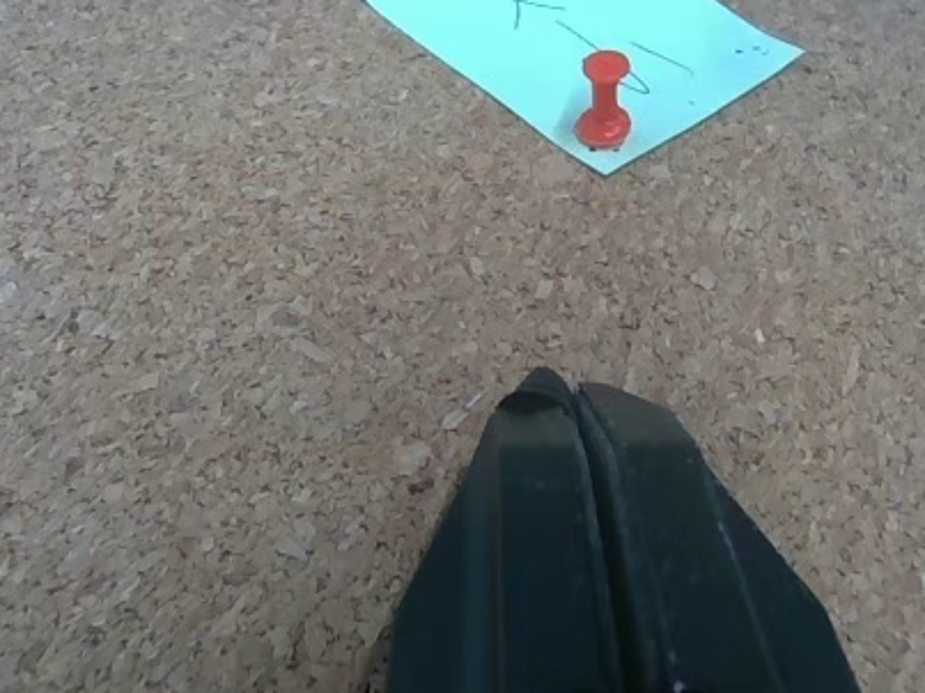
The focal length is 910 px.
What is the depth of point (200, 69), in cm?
14.4
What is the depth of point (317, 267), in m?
0.12
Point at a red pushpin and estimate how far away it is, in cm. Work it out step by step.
Position in the image: (607, 99)
Endpoints: (603, 49), (603, 150)
Size in pixels = 150 − 49 = 101 px
Actual size ≈ 1.5 cm
Depth = focal length × actual size ÷ size in pixels = 910 × 1.5 ÷ 101 = 13.5 cm
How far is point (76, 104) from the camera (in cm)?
13.7
